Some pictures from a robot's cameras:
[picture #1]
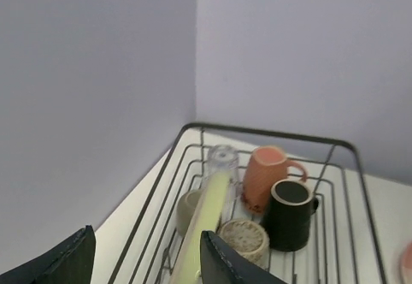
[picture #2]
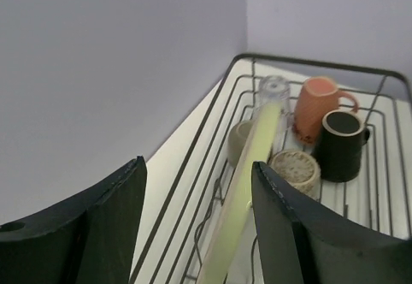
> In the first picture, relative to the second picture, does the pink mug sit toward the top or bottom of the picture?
bottom
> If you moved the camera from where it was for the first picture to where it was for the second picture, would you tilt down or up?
down
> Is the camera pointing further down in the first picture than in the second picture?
no
